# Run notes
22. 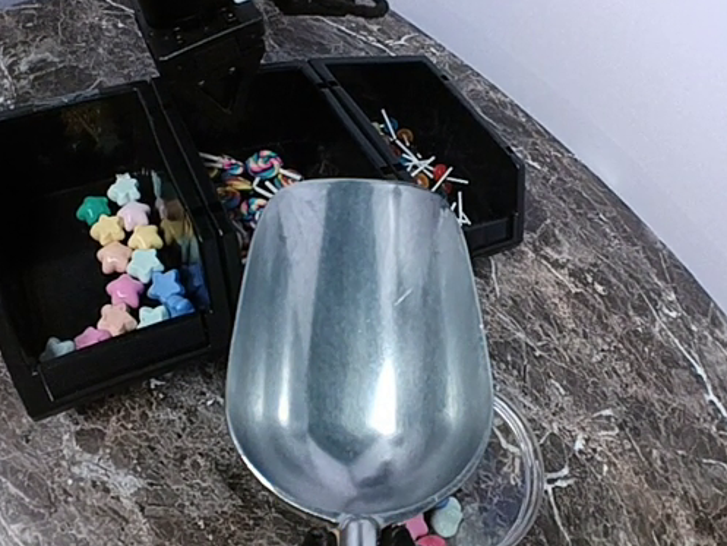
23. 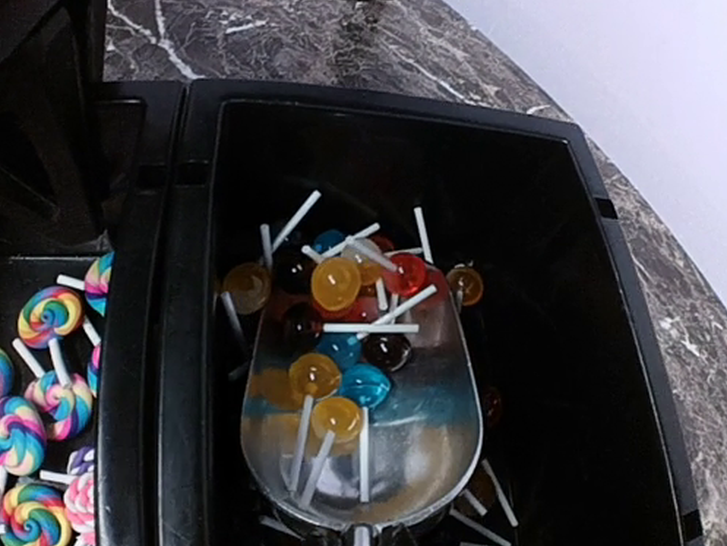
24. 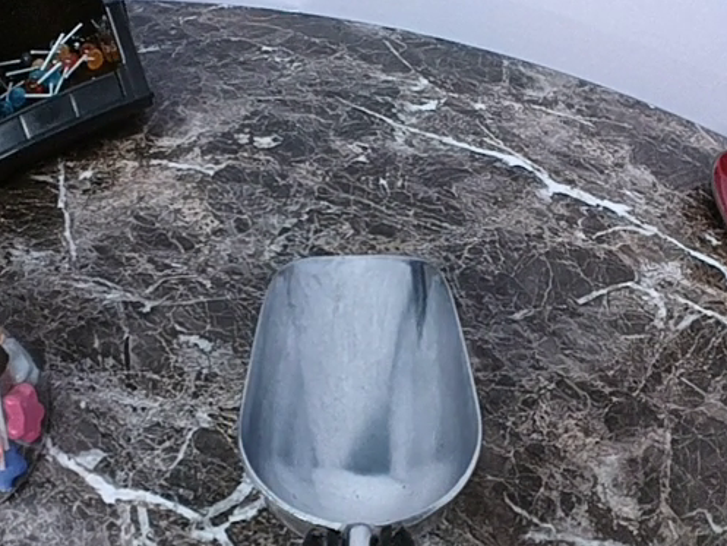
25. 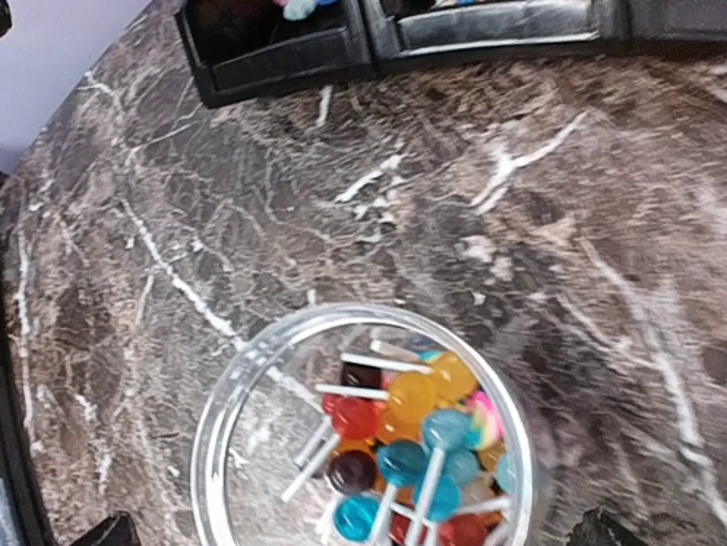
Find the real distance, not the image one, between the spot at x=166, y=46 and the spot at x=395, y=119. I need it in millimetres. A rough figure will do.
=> 285
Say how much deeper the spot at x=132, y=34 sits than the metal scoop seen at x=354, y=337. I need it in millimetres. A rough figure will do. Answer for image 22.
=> 339
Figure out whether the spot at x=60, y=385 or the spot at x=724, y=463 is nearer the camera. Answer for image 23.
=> spot at x=60, y=385
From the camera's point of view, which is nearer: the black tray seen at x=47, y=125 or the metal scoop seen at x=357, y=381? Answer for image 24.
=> metal scoop
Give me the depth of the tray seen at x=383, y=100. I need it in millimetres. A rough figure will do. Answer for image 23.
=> 135
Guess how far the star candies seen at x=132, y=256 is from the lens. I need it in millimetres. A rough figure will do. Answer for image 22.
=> 290
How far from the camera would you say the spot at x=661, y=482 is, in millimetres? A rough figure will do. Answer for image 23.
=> 99
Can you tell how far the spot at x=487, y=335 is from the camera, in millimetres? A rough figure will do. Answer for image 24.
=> 220
